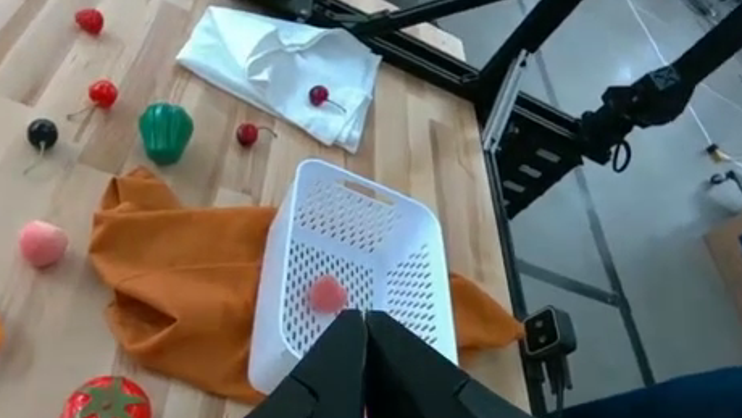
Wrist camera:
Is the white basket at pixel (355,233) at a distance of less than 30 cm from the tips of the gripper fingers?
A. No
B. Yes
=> A
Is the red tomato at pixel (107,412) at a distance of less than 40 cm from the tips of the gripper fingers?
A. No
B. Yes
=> B
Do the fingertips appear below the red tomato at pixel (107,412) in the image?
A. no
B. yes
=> A
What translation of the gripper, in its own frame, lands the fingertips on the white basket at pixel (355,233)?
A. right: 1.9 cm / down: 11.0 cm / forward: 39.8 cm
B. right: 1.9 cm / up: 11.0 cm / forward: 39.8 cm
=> A
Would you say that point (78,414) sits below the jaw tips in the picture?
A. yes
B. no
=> A
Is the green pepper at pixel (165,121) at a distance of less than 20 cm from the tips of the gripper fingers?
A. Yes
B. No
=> B
